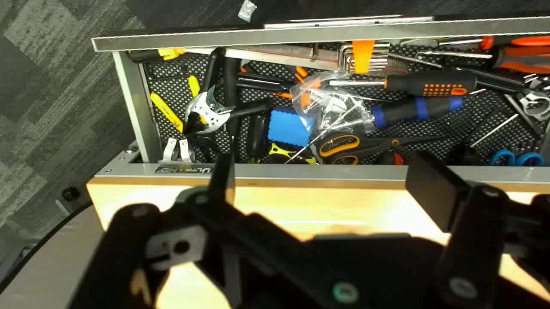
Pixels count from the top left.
i need the depth for the surface at (x=339, y=140)
Answer in inches. Leave out the unit.

18.9

Is it the case that the surface at (x=157, y=122) is closer to the camera than the black-orange screwdriver seen at (x=429, y=83)?

no

what's the real distance the surface at (x=339, y=140) to the black-orange screwdriver seen at (x=429, y=83)
Answer in inches. Leave out the unit.

5.7

What's the range from the camera to the surface at (x=252, y=42) in inches? Leave out the unit.

15.3

How far is the surface at (x=309, y=261) from me, looking through this camera in inches? Leave out the unit.

3.1

Which object, the surface at (x=310, y=106) or the surface at (x=5, y=24), has more distance to the camera?

surface at (x=5, y=24)

Estimate how far from the lens the surface at (x=65, y=75) is. Answer in inches. Leave out the unit.

53.2

I need the actual distance from the surface at (x=157, y=122) to the surface at (x=252, y=42), not the on-screen one. Answer in inches. Leave out the unit.

9.1

